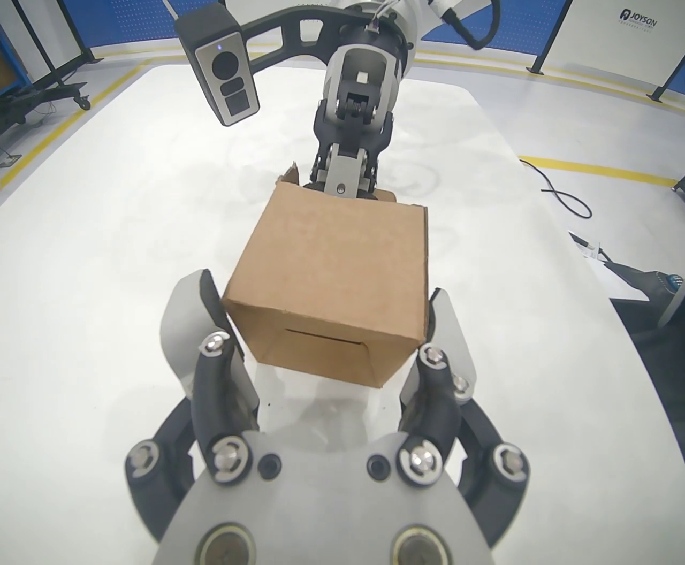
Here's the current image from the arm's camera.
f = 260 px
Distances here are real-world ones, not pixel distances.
(1) Calculate the distance from pixel x=494, y=360 to pixel x=470, y=74.
Solution: 10 ft.
(2) Which one is farther, camera-wise: pixel x=235, y=413 or pixel x=576, y=204?
Solution: Pixel x=576, y=204.
(3) For the log: distance between pixel x=129, y=67 and pixel x=576, y=204?
Solution: 12 ft.
(4) Could you estimate how far pixel x=129, y=67 is from the camera?
Solution: 7 ft.
(5) Say how far pixel x=471, y=348 is from pixel x=129, y=32.
Solution: 12 ft.
(6) For my depth test, please say which of pixel x=494, y=360 and pixel x=470, y=74 is the farther object.
Solution: Pixel x=470, y=74.
